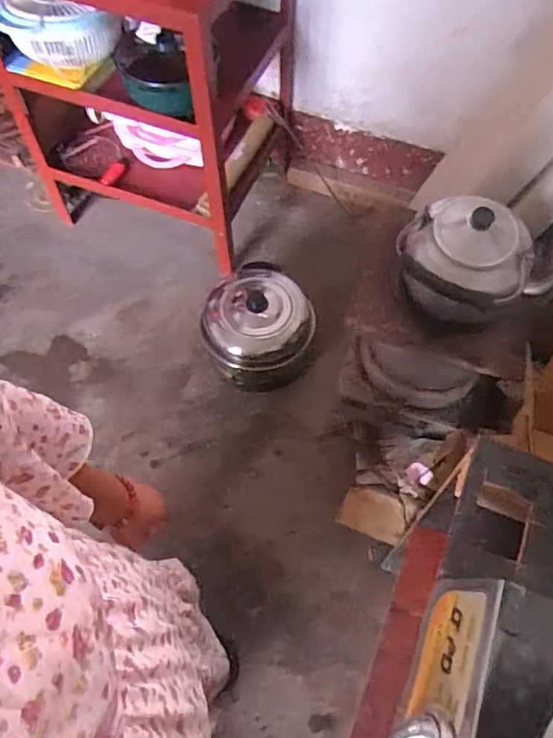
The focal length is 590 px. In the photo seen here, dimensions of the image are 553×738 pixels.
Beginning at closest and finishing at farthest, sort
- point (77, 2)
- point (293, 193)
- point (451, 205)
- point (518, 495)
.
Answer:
point (518, 495), point (451, 205), point (77, 2), point (293, 193)

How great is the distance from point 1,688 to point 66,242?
173.4cm

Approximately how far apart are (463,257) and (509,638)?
63.6 cm

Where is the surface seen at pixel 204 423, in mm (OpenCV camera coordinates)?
(-180, 138, 1528)

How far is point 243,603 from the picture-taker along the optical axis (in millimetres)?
1361

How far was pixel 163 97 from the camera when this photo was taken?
1.280 m

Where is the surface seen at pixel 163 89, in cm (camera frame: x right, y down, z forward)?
(-23.8, -59.4, 125.4)

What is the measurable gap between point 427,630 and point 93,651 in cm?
39.1

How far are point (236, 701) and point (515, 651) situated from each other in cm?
92.6

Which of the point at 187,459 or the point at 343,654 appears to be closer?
the point at 343,654

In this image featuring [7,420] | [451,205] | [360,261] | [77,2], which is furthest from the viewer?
[360,261]

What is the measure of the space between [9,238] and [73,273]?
215mm

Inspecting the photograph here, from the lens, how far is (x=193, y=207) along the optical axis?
157.5 cm

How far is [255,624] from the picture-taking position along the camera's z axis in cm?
134.2

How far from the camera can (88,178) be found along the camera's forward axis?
1641mm

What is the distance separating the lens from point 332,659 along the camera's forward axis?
1291 millimetres

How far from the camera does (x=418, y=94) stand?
1.462 metres

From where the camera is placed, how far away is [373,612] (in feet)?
4.317

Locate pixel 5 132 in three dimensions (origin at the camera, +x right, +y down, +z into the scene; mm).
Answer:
(-720, -632, 1610)

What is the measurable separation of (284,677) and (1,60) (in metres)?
1.522

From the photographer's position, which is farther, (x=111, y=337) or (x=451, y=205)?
(x=111, y=337)

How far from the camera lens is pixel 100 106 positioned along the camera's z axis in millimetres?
1360

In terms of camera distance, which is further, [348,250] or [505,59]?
[348,250]
